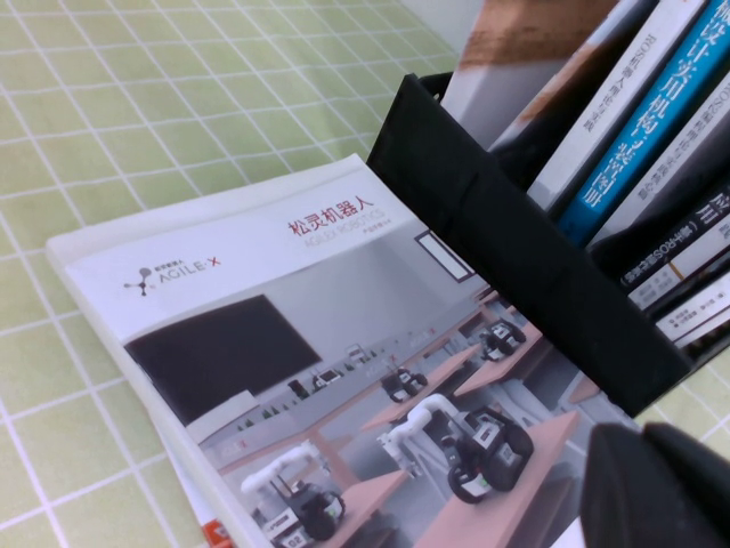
Distance from camera: which is greater, point (156, 330) or point (402, 88)? point (402, 88)
Is point (686, 268) in excess of 83 cm from the lens? no
How far off is point (721, 436) from whoever took this picture in cm? Digits only. 46.1
If I'm looking through this camera, how far away is point (265, 272) in cm? Digits only. 36.5
How far away does point (689, 90) sit from the point where this was shot in cm? Digits only. 36.6
